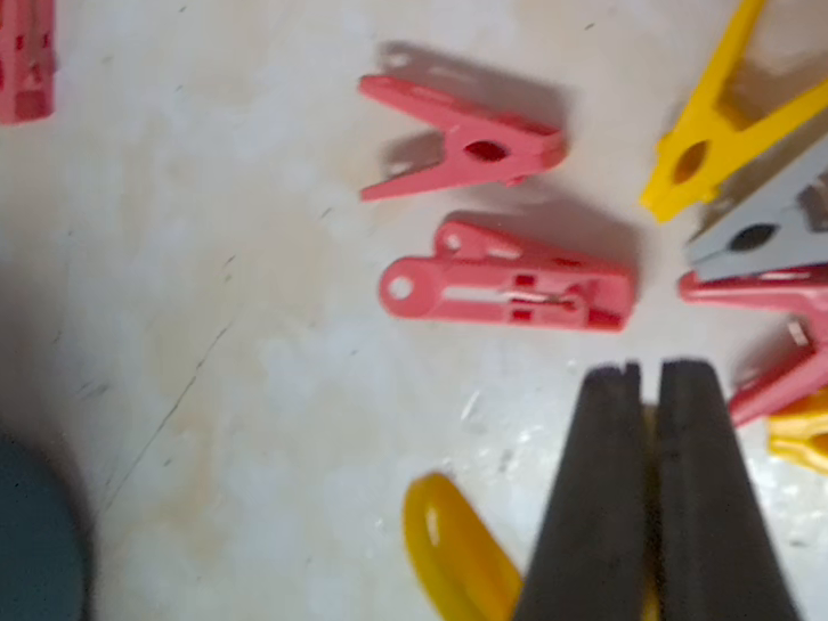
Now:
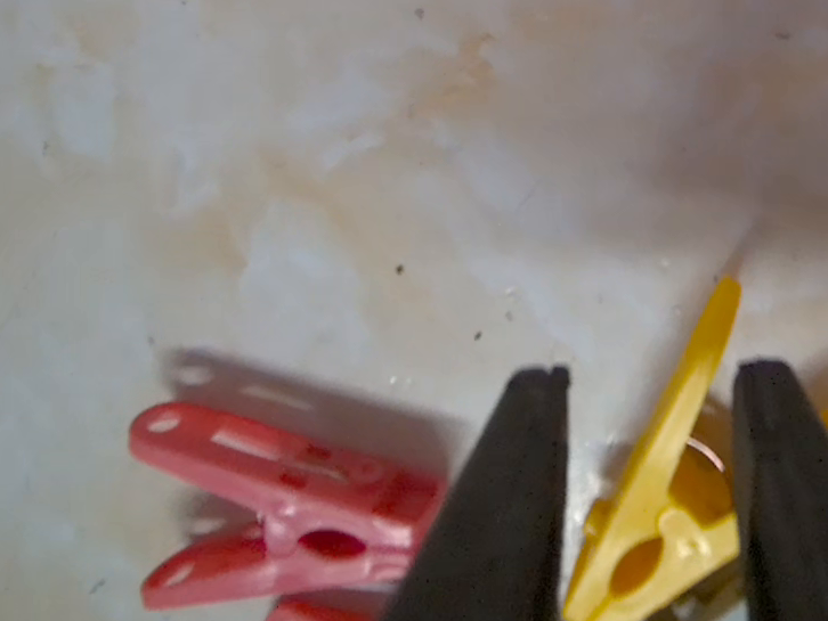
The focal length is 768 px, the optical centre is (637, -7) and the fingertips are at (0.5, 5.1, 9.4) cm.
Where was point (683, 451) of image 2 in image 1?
[726, 82]
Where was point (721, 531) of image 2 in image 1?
[749, 134]
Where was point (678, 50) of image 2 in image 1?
out of view
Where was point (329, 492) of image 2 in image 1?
[486, 117]
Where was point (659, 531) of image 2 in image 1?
[707, 136]
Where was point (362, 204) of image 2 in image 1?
out of view
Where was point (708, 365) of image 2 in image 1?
[745, 31]
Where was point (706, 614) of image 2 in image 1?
[738, 196]
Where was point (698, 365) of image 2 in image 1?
[737, 29]
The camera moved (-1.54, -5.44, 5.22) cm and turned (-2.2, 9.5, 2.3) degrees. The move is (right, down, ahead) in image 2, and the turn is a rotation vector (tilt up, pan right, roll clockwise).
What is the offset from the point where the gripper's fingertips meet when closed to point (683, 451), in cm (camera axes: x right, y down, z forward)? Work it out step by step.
Match in image 1: (726, 82)
Lens distortion: small
With the camera's turn undone = (726, 82) rotated by (2.2, -9.5, -2.3) degrees = (601, 51)
Shift in y = 51 - 451 = -400 px
Pixels from centre = 51 - (-7) = 58 px
Depth = (focal length * move down - pixels from centre * move ahead) / shift = (768 * (-5.44) - 58 * 5.22) / (-400) = (-4177.92 - 302.76) / (-400) = -4480.68 / (-400) = 11.2 cm
Right of the camera ~ 0.7 cm
Down from the camera ~ 6.3 cm
From the fingertips = (right, down, depth) - fingertips = (0.7, 6.3, 11.2) - (0.5, 5.1, 9.4) = (0.2, 1.2, 1.8) cm
Would closing now pinch that exact spot? no
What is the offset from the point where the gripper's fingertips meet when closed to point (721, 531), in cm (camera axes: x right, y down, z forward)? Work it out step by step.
Match in image 1: (749, 134)
Lens distortion: small
With the camera's turn undone = (749, 134) rotated by (2.2, -9.5, -2.3) degrees = (625, 100)
Shift in y = 100 - 531 = -431 px
Pixels from centre = 100 - (-7) = 107 px
Depth = (focal length * move down - pixels from centre * move ahead) / shift = (768 * (-5.44) - 107 * 5.22) / (-431) = (-4177.92 - 558.54) / (-431) = -4736.46 / (-431) = 11.0 cm
Right of the camera ~ 1.2 cm
Down from the camera ~ 7.2 cm
From the fingertips = (right, down, depth) - fingertips = (1.2, 7.2, 11.0) - (0.5, 5.1, 9.4) = (0.7, 2.1, 1.6) cm
Would closing now pinch that exact spot? no
